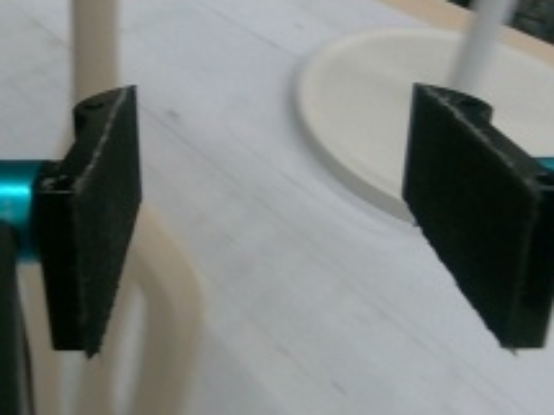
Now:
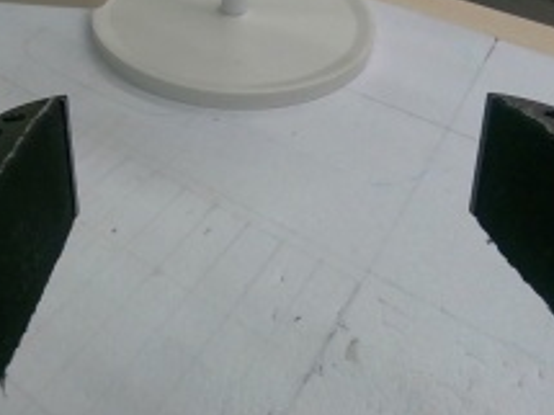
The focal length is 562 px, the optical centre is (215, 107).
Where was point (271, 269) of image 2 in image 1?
out of view
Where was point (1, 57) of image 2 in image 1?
[200, 129]
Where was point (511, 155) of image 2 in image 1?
on the gripper
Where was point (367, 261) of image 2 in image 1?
out of view
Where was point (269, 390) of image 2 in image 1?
out of view
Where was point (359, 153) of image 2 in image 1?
out of view
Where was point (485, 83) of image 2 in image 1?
out of view
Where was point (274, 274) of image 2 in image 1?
out of view
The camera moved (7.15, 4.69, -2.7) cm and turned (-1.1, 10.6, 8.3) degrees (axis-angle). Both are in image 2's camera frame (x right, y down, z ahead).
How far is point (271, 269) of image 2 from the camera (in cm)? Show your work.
In image 1: out of view, so can't triangulate
Depth ≈ 25.4 cm
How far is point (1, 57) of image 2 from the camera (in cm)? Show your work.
In image 1: (200, 129)
Lens distortion: small
With the camera's turn undone = (200, 129) rotated by (1.1, -10.6, -8.3) degrees = (97, 128)
Disparity in x = 97 − 1 = 96 px
Pixels from centre = 97 − 215 = -118 px
Depth = (focal length × move right − pixels from centre × move ahead) ÷ disparity = (562 × 7.15 − (-118) × (-2.7)) ÷ 96 = (4018.3 − 318.6) ÷ 96 = 3699.7 ÷ 96 = 38.5 cm
